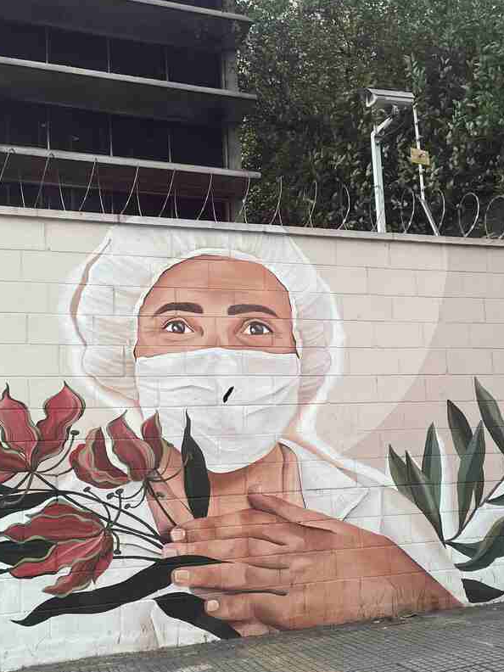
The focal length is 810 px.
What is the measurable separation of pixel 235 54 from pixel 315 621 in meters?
19.2

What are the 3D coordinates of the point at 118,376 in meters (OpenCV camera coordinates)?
(-0.99, 0.30, 6.06)

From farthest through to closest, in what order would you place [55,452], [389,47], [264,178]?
[264,178] > [389,47] > [55,452]

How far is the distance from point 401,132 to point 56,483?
1167cm

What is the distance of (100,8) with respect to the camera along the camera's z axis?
21.8 m

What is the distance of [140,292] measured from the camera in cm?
621

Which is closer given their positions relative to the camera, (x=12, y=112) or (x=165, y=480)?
(x=165, y=480)

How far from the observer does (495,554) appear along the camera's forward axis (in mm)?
6838

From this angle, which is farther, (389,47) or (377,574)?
(389,47)

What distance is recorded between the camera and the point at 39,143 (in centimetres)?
2198

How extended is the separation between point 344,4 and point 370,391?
1339cm

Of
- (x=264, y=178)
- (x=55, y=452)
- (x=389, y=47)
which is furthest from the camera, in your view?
(x=264, y=178)

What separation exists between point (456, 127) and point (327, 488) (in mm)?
9725

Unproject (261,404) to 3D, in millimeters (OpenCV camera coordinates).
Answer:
(79, 543, 6384)

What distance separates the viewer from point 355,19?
683 inches

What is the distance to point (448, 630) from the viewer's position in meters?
6.03

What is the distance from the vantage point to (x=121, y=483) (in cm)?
595

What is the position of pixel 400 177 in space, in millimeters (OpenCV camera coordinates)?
(2725, -2884, 14794)

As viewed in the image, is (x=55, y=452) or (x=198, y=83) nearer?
(x=55, y=452)

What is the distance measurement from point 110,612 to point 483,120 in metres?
10.5

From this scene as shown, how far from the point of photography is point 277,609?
6.17 meters

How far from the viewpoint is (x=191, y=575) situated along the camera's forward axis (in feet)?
19.7

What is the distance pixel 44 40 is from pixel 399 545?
1985 cm
